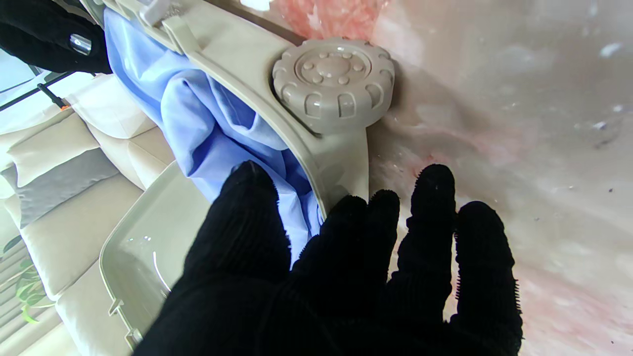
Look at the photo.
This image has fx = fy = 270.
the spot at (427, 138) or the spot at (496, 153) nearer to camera The spot at (496, 153)
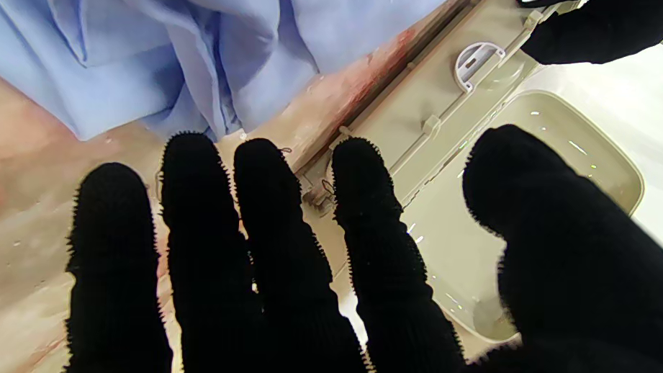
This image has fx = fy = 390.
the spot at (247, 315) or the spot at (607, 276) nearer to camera The spot at (607, 276)
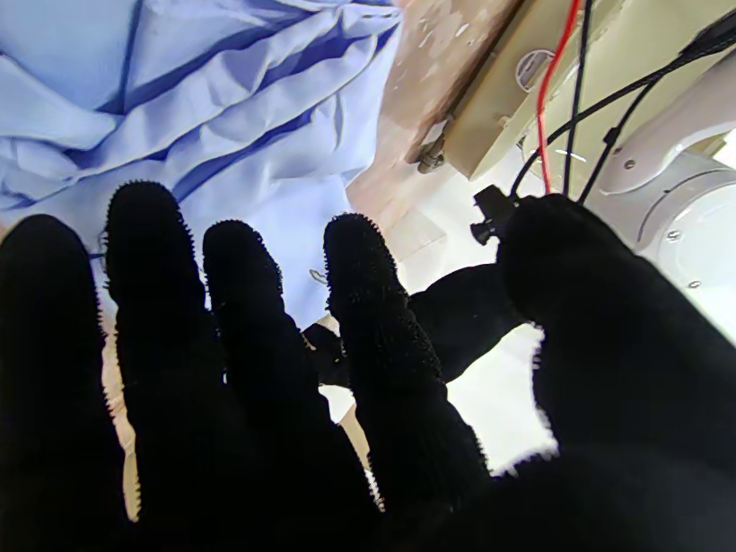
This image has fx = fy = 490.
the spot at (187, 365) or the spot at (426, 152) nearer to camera The spot at (187, 365)
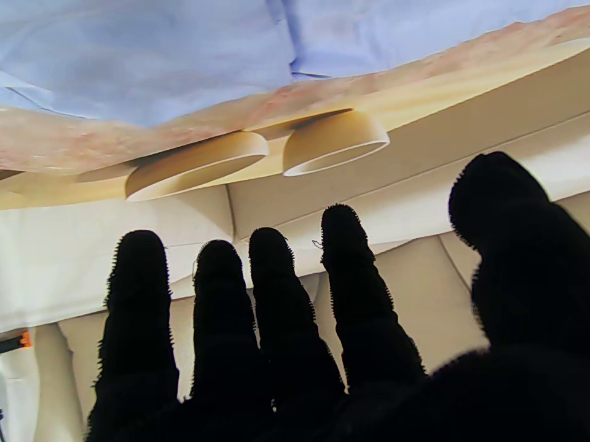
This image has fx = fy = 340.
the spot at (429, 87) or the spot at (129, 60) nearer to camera The spot at (129, 60)
